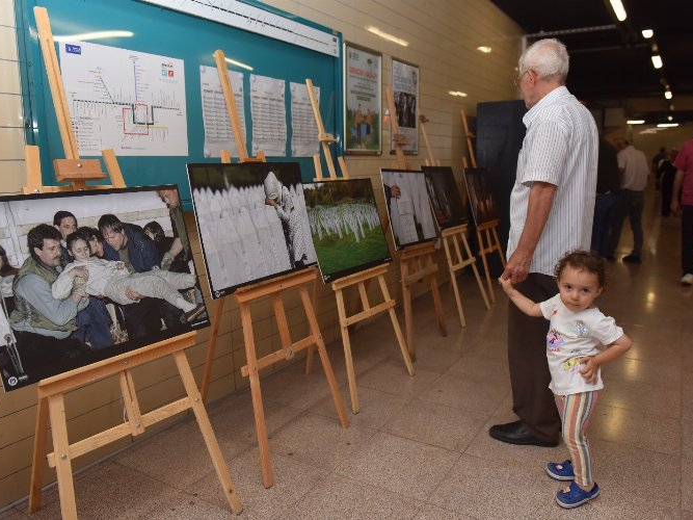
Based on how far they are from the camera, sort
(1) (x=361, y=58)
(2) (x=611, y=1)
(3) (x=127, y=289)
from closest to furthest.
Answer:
(3) (x=127, y=289) < (1) (x=361, y=58) < (2) (x=611, y=1)

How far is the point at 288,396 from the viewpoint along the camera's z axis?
2952 mm

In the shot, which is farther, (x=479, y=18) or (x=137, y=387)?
(x=479, y=18)

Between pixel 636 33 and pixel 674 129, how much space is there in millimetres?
9997

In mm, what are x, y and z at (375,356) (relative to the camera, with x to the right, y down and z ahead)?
(192, 636, 3586)

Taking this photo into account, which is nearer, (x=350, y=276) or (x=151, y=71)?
(x=151, y=71)

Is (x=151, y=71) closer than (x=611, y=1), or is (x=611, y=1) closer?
(x=151, y=71)

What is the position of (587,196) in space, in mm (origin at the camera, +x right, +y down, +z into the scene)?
(991, -263, 2237)

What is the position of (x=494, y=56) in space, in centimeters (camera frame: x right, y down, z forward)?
(183, -252, 673)

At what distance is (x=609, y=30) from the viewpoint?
7474 millimetres

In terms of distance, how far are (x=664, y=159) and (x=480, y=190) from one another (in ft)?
37.3

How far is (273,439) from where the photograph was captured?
2.49 meters

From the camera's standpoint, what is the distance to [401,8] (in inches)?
177

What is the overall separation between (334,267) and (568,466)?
1.35 meters

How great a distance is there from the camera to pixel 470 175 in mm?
4869

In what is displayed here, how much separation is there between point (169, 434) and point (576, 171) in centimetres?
215

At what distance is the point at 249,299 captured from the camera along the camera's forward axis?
2155mm

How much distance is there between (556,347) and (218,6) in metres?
2.20

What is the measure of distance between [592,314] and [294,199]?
1.34 metres

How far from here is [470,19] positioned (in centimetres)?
587

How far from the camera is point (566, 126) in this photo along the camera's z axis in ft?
6.98

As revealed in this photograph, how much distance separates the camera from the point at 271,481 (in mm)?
2126

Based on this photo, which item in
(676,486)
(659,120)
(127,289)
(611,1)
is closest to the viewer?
(127,289)
